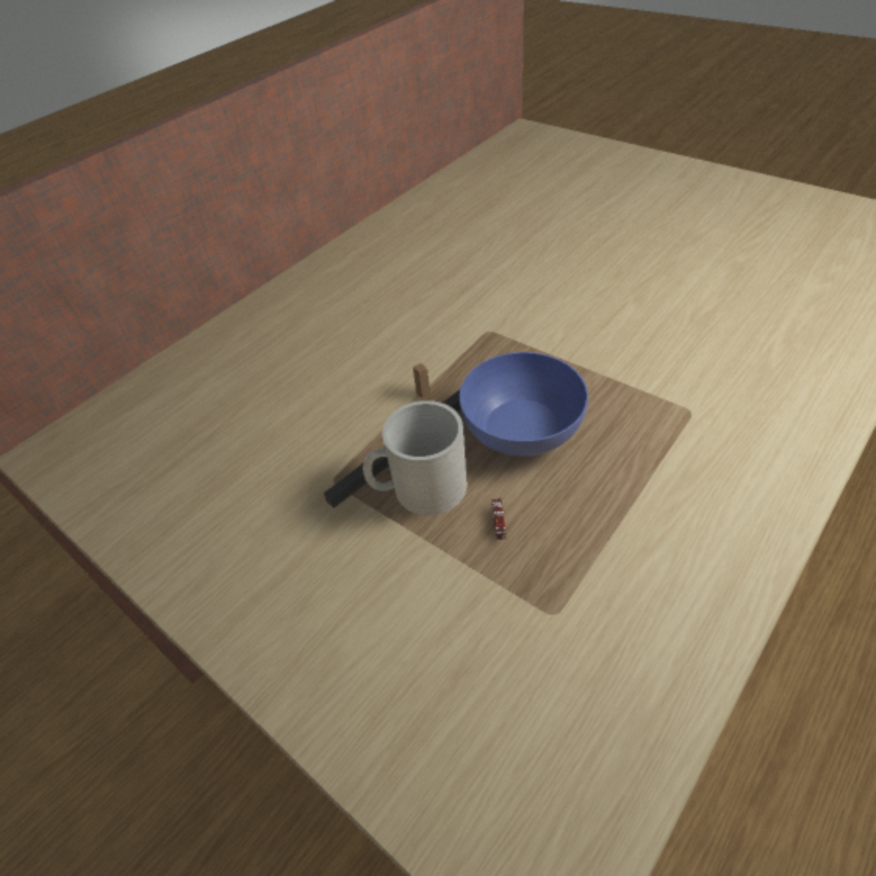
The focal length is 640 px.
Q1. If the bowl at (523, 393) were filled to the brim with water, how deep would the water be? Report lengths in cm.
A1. Around 6.0 cm

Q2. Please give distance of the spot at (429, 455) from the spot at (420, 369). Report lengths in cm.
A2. Around 21.6 cm

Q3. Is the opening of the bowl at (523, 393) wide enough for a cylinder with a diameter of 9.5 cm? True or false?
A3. True

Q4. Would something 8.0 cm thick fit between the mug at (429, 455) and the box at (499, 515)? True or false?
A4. False

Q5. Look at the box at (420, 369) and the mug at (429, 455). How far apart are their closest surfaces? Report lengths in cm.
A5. Around 11.5 cm

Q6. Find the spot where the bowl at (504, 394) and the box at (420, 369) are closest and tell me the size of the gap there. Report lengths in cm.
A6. Around 6.7 cm

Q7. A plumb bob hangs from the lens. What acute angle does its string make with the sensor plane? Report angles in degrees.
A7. Around 48 degrees

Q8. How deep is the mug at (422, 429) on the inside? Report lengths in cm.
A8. Around 10.6 cm

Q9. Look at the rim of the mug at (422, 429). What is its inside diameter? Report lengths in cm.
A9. Around 8.5 cm

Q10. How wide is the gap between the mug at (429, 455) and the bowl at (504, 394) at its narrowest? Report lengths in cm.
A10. Around 2.6 cm

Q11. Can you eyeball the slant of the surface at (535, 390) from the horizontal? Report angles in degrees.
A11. Around 44 degrees

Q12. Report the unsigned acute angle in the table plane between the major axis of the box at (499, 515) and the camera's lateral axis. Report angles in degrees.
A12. Around 87 degrees

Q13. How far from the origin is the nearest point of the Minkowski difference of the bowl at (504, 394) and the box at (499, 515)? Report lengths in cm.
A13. Around 6.0 cm

